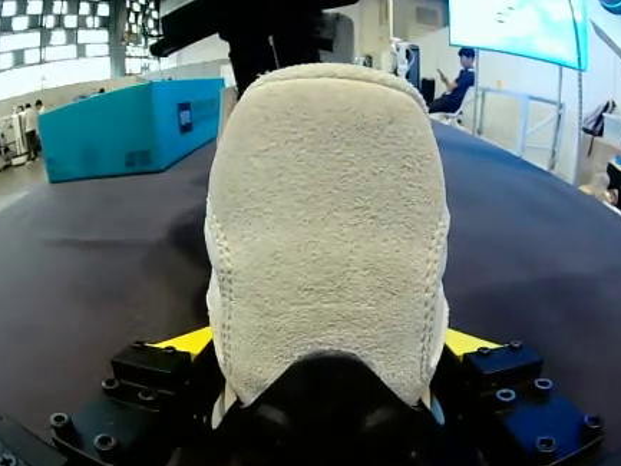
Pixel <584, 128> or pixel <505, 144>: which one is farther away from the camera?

Pixel <505, 144> is deeper.

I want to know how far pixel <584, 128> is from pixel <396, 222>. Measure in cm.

Around 337.4 centimeters, point to point.

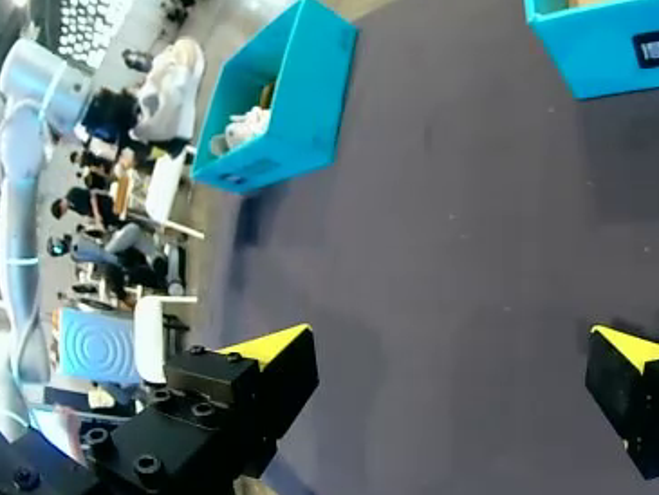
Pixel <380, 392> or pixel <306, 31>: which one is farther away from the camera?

Pixel <306, 31> is deeper.

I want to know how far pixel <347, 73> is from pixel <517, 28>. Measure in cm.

Around 34.5 centimeters, point to point.

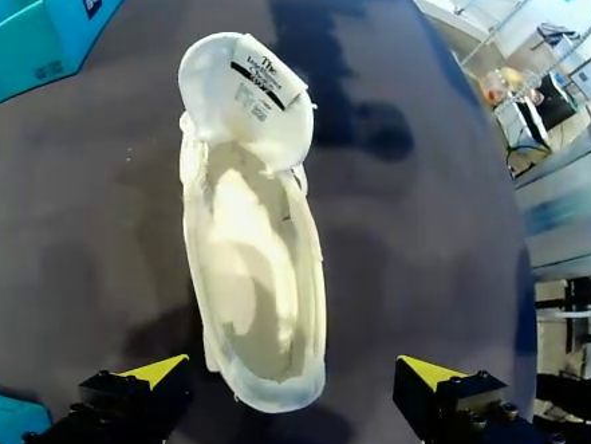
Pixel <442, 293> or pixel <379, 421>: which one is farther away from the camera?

Pixel <442, 293> is deeper.

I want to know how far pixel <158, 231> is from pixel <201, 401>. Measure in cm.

Around 15.4 centimeters, point to point.

